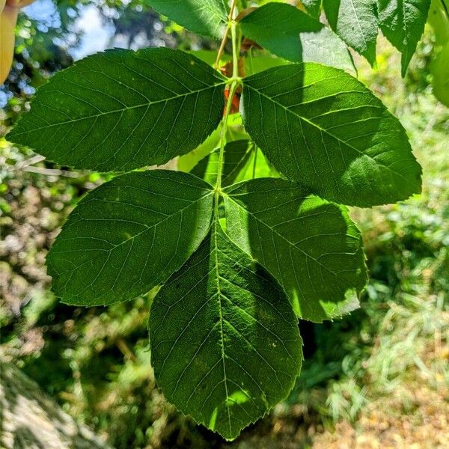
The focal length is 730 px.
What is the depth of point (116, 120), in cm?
30.2
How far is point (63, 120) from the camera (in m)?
0.297
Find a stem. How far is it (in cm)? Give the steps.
Pixel: (230, 97)
Edges: (217, 206), (235, 0)
Size in pixels = sqrt((235 - 217)**2 + (206 - 0)**2) = 207 px
Physical size ~ 9.9 cm
Depth = focal length * physical size / size in pixels = 730 * 9.9 / 207 = 34.9 cm
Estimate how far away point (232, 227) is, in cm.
32.4
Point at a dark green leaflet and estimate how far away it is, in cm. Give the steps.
Pixel: (224, 337)
Edges: (213, 221), (234, 436)
Size in pixels = sqrt((234 - 213)**2 + (436 - 221)**2) = 216 px
Physical size ~ 8.9 cm
Depth = focal length * physical size / size in pixels = 730 * 8.9 / 216 = 30.1 cm
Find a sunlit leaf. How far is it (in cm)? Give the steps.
Pixel: (330, 135)
Edges: (245, 79), (418, 191)
Size in pixels = sqrt((418 - 245)**2 + (191 - 79)**2) = 206 px
Physical size ~ 8.5 cm
Depth = focal length * physical size / size in pixels = 730 * 8.5 / 206 = 30.1 cm
